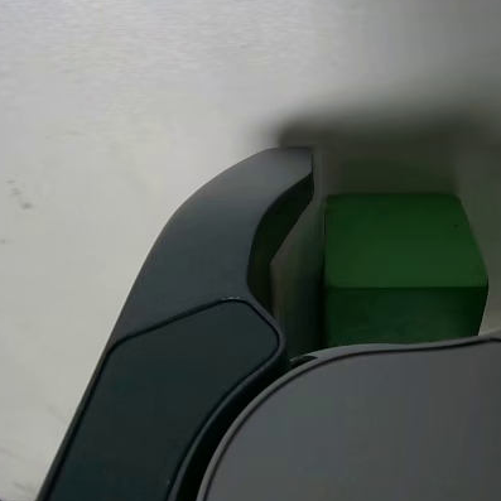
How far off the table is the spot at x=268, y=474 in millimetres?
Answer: around 89 mm
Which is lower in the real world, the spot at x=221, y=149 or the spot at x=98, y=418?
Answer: the spot at x=221, y=149
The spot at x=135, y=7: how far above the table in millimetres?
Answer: around 0 mm
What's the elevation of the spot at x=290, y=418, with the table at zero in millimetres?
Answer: around 82 mm
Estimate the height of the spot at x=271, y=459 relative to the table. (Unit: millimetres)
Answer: around 87 mm
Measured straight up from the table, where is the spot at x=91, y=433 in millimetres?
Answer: around 83 mm
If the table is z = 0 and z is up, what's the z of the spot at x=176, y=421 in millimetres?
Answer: around 82 mm
